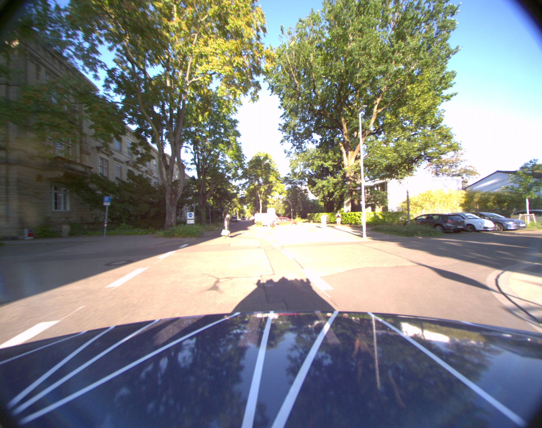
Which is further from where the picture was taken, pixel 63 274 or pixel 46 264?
pixel 46 264

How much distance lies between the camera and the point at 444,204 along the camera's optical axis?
814 inches

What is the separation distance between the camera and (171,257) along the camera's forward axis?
8140 millimetres

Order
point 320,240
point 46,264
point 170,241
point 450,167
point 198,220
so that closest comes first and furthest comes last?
point 46,264 < point 320,240 < point 170,241 < point 198,220 < point 450,167

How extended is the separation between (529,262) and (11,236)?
2936cm

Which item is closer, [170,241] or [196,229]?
[170,241]

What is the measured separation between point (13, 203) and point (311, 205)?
45.9 metres

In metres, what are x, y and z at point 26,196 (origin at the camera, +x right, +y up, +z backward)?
(-19.44, 1.55, -15.07)

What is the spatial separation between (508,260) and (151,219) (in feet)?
80.1

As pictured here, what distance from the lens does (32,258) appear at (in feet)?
30.0

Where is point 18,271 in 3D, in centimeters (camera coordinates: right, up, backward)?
(-878, -192, -660)

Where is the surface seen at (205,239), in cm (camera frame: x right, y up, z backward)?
(-550, -194, -1569)

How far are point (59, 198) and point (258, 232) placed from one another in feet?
64.0

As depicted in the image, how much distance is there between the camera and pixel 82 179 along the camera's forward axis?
702 inches

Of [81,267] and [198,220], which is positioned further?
[198,220]

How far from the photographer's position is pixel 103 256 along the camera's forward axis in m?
9.10

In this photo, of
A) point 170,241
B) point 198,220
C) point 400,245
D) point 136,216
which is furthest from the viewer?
point 198,220

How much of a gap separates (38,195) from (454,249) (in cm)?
2906

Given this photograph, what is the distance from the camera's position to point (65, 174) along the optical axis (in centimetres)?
1790

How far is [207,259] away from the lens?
764 cm

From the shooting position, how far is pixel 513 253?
7.67 meters

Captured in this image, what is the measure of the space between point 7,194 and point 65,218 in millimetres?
4472

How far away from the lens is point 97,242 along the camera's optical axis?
13.4 meters
